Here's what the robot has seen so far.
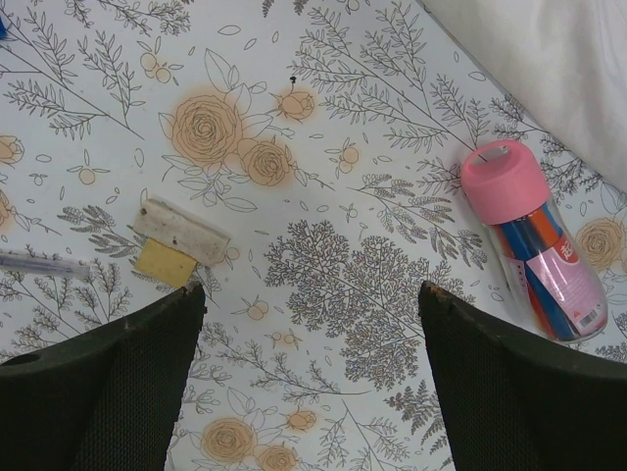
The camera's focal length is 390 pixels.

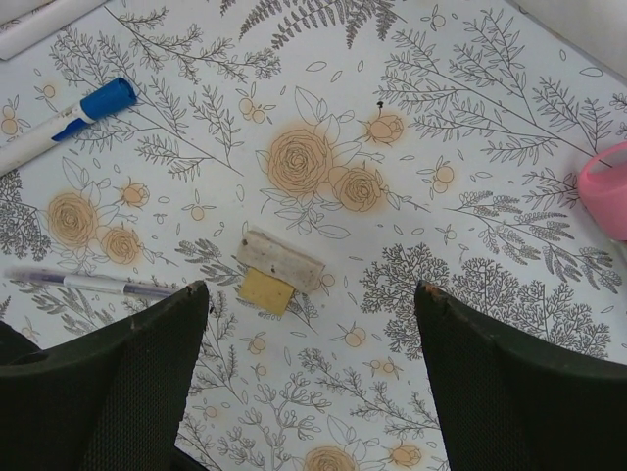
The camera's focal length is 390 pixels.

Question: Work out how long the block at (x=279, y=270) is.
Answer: approx. 0.055 metres

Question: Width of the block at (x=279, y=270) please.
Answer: approx. 0.023 metres

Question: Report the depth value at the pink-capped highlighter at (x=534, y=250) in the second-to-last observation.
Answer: approx. 0.225 metres

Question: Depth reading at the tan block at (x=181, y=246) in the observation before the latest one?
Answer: approx. 0.233 metres

